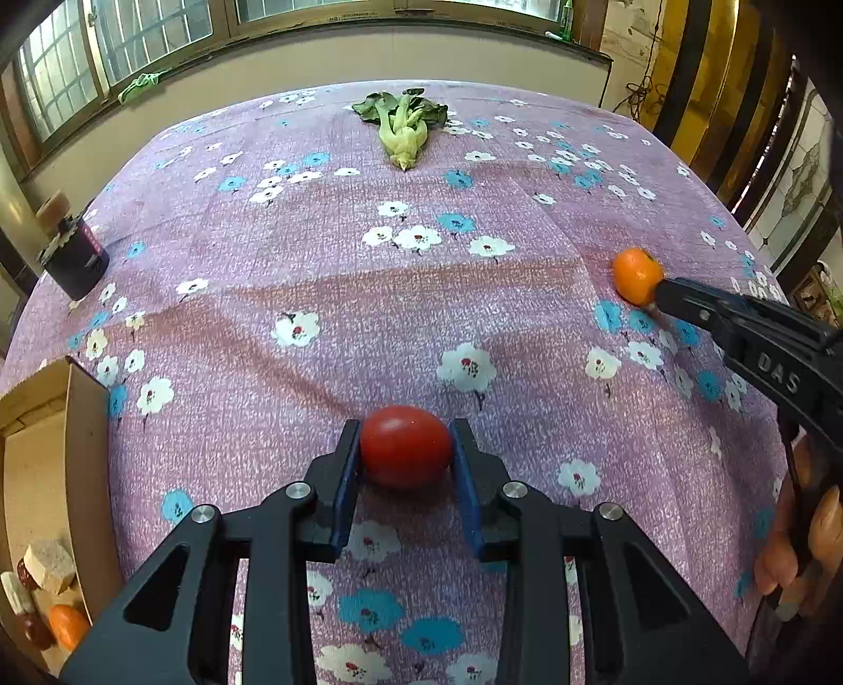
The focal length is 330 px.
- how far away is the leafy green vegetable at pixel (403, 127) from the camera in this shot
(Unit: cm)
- 20.8 cm.
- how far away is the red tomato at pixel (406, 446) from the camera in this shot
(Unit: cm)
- 8.9 cm.
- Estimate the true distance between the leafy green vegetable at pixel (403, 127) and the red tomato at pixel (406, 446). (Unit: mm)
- 229 mm.
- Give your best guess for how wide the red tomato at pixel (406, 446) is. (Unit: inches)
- 1.1 in.
